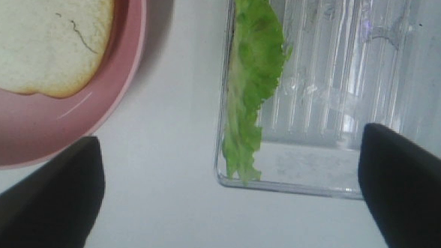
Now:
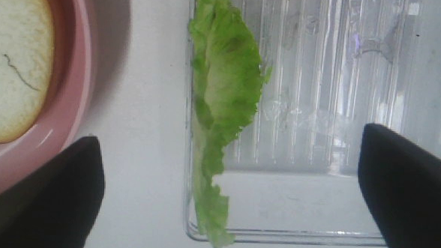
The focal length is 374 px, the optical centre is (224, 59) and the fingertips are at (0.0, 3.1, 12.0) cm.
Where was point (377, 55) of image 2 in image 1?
[385, 41]
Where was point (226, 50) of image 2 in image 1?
[254, 28]
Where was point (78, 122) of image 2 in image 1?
[127, 84]
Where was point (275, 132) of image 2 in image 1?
[292, 106]
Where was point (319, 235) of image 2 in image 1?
[328, 190]
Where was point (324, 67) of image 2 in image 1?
[338, 50]
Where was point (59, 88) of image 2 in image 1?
[111, 56]
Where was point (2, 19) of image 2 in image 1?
out of view
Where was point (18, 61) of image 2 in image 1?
[82, 26]
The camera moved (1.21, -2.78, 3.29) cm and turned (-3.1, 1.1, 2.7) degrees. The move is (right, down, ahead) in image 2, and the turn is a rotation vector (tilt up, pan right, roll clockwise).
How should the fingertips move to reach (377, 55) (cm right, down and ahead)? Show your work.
Match in image 1: (385, 41)
Lens distortion: small
With the camera's turn undone = (385, 41) rotated by (3.1, -1.1, -2.7) degrees = (376, 13)
Disparity in y = 13 - 55 = -42 px
Pixels from centre = 13 - 59 = -46 px
Depth = (focal length × move down - pixels from centre × move ahead) / disparity = (374 × (-2.78) - (-46) × 3.29) / (-42) = (-1039.72 - (-151.34)) / (-42) = -888.38 / (-42) = 21.2 cm
Right of the camera = (x - centre x) × depth / focal length = (377 - 224) × 21.2 / 374 = 8.7 cm
Down from the camera = (y - centre y) × depth / focal length = (55 - 59) × 21.2 / 374 = -0.2 cm
Offset = (right, down, depth) - fingertips = (8.7, -0.2, 21.2) - (0.0, 3.1, 12.0) = (8.7, -3.3, 9.2) cm
If I closed now, would that point be between the fingertips? no
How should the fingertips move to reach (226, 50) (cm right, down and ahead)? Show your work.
Match in image 1: (254, 28)
Lens distortion: small
With the camera's turn undone = (254, 28) rotated by (3.1, -1.1, -2.7) degrees = (245, 6)
Disparity in y = 6 - 50 = -44 px
Pixels from centre = 6 - 59 = -53 px
Depth = (focal length × move down - pixels from centre × move ahead) / disparity = (374 × (-2.78) - (-53) × 3.29) / (-44) = (-1039.72 - (-174.37)) / (-44) = -865.35 / (-44) = 19.7 cm
Right of the camera = (x - centre x) × depth / focal length = (226 - 224) × 19.7 / 374 = 0.1 cm
Down from the camera = (y - centre y) × depth / focal length = (50 - 59) × 19.7 / 374 = -0.5 cm
Offset = (right, down, depth) - fingertips = (0.1, -0.5, 19.7) - (0.0, 3.1, 12.0) = (0.1, -3.6, 7.7) cm
If I closed now, would that point be between the fingertips? no
